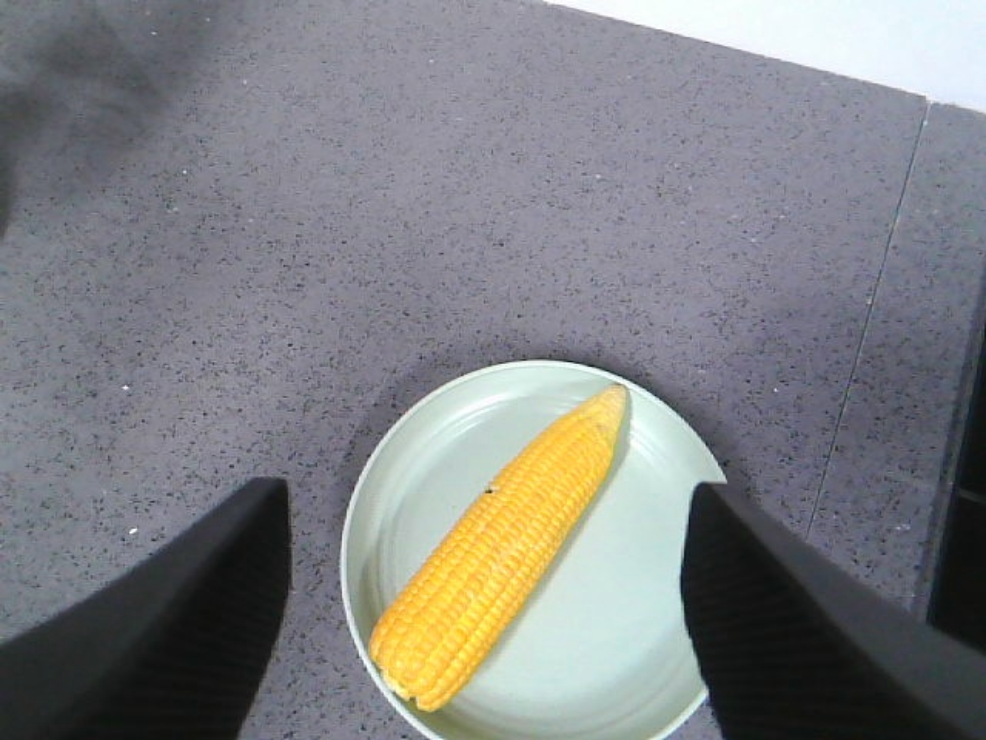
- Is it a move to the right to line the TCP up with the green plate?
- Yes.
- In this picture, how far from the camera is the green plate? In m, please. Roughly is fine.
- Somewhere near 0.35 m.
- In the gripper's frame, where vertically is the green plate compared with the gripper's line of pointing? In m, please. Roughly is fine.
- Approximately 0.19 m down.
